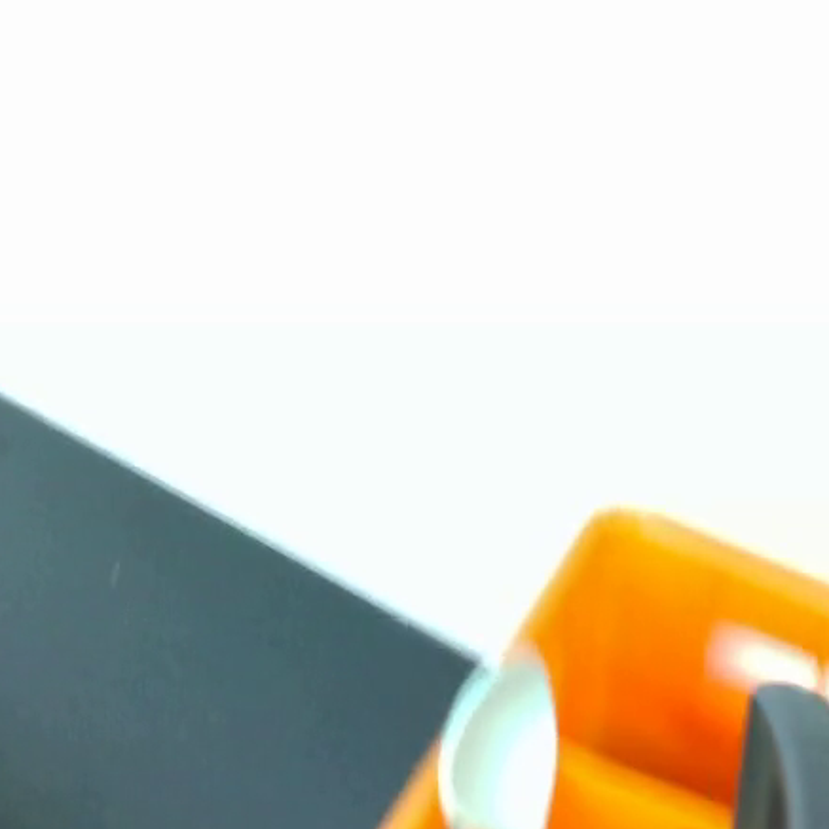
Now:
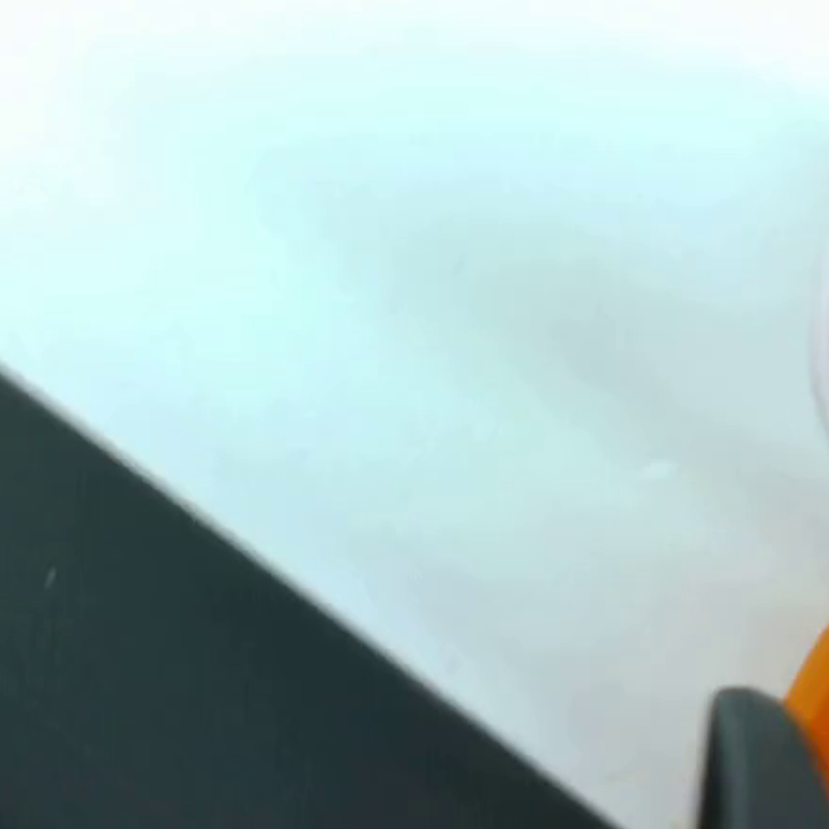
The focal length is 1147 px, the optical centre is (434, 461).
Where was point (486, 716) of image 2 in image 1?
[440, 634]
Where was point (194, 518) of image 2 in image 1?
[213, 524]
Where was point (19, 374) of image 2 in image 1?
[68, 435]
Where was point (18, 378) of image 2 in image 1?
[67, 438]
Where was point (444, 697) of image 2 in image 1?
[410, 626]
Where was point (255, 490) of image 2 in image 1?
[254, 497]
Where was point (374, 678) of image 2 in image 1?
[358, 620]
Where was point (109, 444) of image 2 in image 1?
[142, 478]
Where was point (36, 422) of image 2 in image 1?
[86, 469]
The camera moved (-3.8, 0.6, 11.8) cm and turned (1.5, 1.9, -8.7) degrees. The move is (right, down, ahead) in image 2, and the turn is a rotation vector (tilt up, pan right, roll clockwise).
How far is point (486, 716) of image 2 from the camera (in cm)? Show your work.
In image 1: (440, 634)
Lens distortion: small
With the camera's turn undone = (440, 634) rotated by (-1.5, -1.9, 8.7) degrees = (373, 661)
Parallax in x = 373 − 486 = -113 px
Pixels from centre = 373 − 434 = -61 px
Depth = (focal length × move right − pixels from centre × move ahead) / parallax = (1147 × (-3.8) − (-61) × 11.8) / (-113) = (-4358.6 − (-719.8)) / (-113) = -3638.8 / (-113) = 32.2 cm
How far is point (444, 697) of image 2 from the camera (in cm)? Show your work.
In image 1: (410, 626)
Lens distortion: small
With the camera's turn undone = (410, 626) rotated by (-1.5, -1.9, 8.7) degrees = (345, 648)
Parallax in x = 345 − 444 = -99 px
Pixels from centre = 345 − 434 = -89 px
Depth = (focal length × move right − pixels from centre × move ahead) / parallax = (1147 × (-3.8) − (-89) × 11.8) / (-99) = (-4358.6 − (-1050.2)) / (-99) = -3308.4 / (-99) = 33.4 cm
